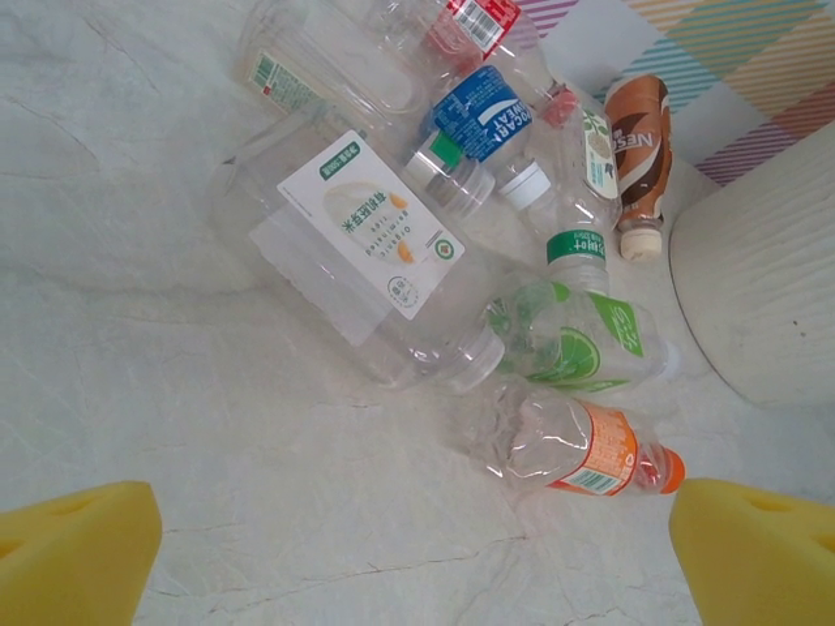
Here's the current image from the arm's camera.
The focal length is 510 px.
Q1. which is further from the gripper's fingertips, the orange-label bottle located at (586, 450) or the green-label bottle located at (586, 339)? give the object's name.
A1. green-label bottle

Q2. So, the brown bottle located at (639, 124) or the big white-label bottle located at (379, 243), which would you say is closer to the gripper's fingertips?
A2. big white-label bottle

